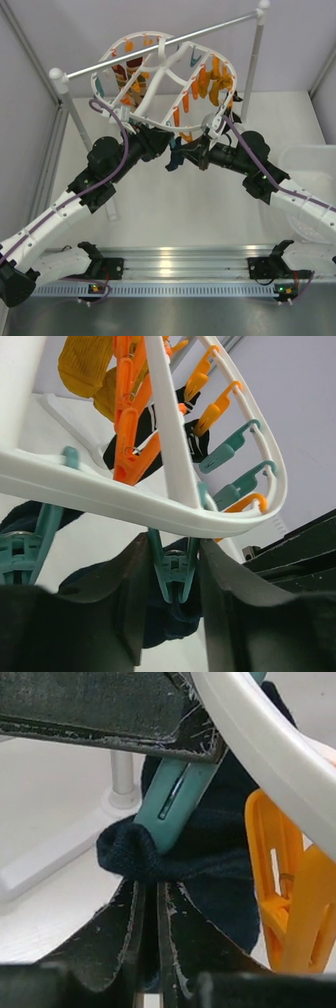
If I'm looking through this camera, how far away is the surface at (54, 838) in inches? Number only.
20.7
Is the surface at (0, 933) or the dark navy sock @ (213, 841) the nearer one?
dark navy sock @ (213, 841)
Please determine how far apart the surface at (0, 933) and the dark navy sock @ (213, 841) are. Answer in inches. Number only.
15.2
